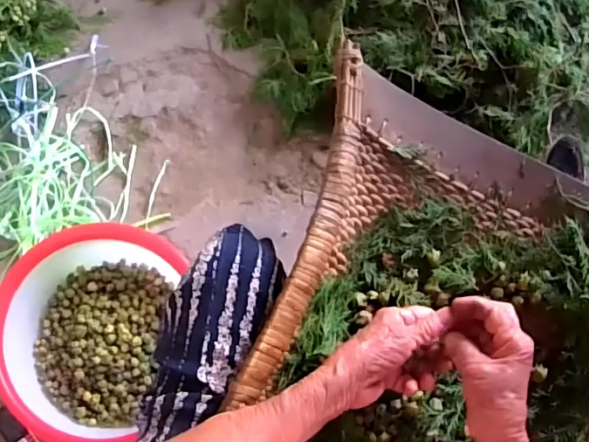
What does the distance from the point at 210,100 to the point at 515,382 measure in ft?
2.698

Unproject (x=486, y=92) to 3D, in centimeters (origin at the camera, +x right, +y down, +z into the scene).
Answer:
(38.3, -22.8, 97.7)

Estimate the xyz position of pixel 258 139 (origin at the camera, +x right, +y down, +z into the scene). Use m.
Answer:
(-0.069, -0.156, 1.022)

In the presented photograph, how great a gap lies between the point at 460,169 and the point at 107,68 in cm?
80.8

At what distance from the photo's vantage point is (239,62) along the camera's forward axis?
1059mm

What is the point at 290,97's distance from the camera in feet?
3.293

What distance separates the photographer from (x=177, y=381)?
462 mm

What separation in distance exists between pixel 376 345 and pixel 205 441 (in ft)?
0.515

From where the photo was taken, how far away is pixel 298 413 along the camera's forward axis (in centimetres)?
41.3

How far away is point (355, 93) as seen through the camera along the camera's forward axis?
516 mm

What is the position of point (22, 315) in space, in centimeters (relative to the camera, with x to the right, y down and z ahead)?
(-44.8, 17.7, 81.8)

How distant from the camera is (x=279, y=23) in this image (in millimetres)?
1024

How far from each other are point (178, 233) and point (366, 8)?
0.562m

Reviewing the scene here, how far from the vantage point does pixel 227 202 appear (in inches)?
38.00

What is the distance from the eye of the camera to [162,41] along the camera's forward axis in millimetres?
1087

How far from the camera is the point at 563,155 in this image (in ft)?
2.879
